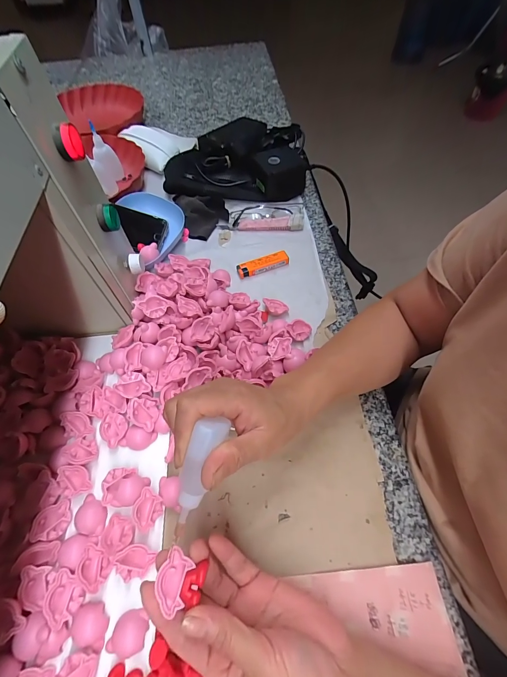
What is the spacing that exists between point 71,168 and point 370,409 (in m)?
0.397

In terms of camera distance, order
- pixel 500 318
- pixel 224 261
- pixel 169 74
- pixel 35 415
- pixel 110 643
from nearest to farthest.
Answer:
pixel 500 318, pixel 110 643, pixel 35 415, pixel 224 261, pixel 169 74

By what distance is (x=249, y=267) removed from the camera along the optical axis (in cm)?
46.7

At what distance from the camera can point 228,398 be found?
0.708ft

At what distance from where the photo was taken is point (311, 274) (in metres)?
0.467

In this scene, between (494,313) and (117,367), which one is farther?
(117,367)

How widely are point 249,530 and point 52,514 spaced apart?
0.190 meters

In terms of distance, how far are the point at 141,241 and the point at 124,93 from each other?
57.4 cm

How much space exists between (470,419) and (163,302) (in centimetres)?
34.4

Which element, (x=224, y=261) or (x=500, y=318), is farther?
(x=224, y=261)

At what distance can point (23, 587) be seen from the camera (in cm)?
25.7

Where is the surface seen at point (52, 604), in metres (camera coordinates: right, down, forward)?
(-0.167, 0.221, 0.254)

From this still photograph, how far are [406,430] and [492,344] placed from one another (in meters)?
0.175

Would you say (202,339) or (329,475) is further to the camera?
(202,339)

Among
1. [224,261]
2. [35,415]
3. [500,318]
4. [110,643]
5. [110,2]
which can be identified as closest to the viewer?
[500,318]

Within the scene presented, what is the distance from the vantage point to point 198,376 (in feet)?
1.152

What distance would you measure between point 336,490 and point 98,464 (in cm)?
25.1

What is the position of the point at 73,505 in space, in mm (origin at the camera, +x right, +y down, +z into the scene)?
(-179, 165, 303)

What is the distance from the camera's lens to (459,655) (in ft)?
0.822

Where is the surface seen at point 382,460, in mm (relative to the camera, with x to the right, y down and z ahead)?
(140, 132, 330)

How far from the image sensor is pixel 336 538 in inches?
11.61

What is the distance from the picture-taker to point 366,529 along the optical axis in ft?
0.977

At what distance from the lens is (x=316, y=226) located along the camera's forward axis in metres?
0.523
